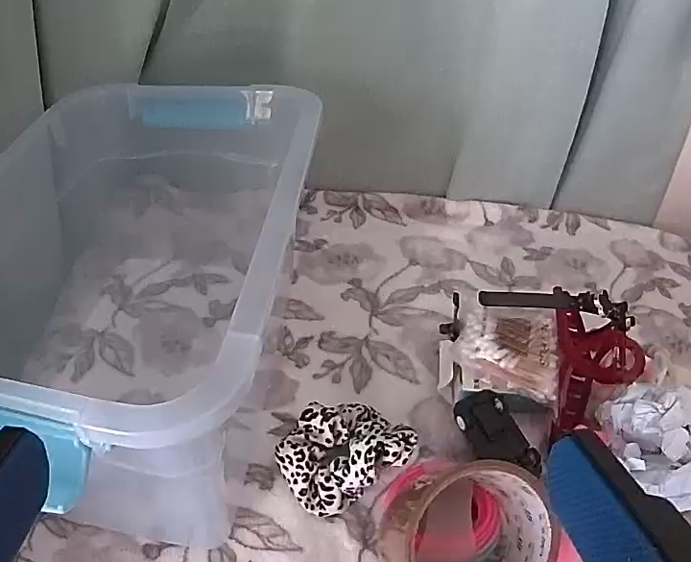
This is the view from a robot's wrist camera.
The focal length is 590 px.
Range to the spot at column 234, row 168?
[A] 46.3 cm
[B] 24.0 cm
[A] 46.3 cm

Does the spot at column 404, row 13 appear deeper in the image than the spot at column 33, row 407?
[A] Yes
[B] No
[A] Yes

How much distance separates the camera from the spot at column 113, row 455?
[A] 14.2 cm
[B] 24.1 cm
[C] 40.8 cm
[B] 24.1 cm

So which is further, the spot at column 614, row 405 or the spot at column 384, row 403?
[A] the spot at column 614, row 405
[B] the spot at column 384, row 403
[B] the spot at column 384, row 403

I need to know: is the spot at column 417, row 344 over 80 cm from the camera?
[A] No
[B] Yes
[A] No

